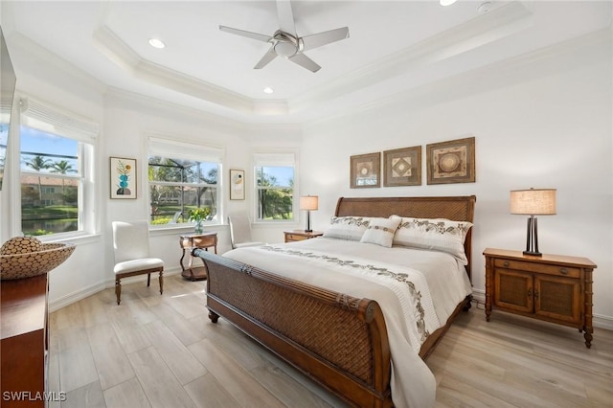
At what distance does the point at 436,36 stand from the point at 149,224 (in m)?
4.75

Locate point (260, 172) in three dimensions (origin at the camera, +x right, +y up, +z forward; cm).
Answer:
(-100, 67, 544)

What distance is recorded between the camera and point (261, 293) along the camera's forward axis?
2117 mm

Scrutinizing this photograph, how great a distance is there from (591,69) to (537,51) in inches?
20.0

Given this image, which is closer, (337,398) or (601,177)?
(337,398)

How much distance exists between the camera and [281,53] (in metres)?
2.48

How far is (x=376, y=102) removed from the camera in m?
4.06

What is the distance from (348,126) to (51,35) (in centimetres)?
388

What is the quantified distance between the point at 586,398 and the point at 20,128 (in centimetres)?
524

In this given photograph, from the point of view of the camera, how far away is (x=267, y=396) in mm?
1678

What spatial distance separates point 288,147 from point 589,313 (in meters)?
4.70

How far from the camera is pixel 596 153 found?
8.22 ft

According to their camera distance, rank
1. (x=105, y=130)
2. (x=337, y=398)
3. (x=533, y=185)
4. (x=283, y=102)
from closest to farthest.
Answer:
(x=337, y=398) < (x=533, y=185) < (x=105, y=130) < (x=283, y=102)

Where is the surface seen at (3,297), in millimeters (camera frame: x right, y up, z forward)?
(-1281, -395, 1070)

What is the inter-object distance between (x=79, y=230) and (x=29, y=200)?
727mm

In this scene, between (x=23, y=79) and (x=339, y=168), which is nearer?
(x=23, y=79)

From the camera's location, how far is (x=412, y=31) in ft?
8.71

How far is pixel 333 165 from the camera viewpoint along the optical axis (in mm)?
4777

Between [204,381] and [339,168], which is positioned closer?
[204,381]

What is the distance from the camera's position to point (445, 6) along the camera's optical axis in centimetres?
233

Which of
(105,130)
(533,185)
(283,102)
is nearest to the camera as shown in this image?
(533,185)

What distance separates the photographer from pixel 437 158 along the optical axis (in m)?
3.49

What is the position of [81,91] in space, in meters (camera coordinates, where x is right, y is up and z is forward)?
(-2.89, 1.45, 3.26)
